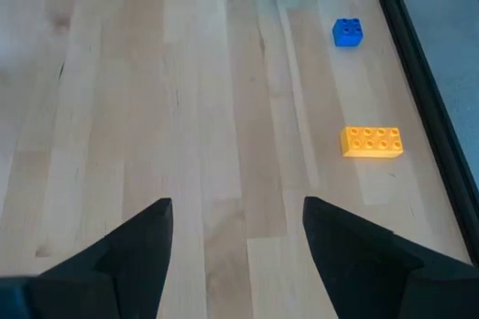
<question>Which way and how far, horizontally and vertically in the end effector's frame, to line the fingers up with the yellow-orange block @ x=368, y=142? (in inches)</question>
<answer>Move 7.0 inches right and 1.7 inches down.</answer>
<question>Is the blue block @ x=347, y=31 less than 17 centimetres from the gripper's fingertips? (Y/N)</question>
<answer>N</answer>
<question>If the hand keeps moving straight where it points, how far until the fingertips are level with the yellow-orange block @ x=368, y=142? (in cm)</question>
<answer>The yellow-orange block @ x=368, y=142 is 24.3 centimetres ahead.</answer>
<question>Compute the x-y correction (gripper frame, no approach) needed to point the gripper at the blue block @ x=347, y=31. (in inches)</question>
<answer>The gripper should go 7.2 inches right and 3.3 inches up.</answer>
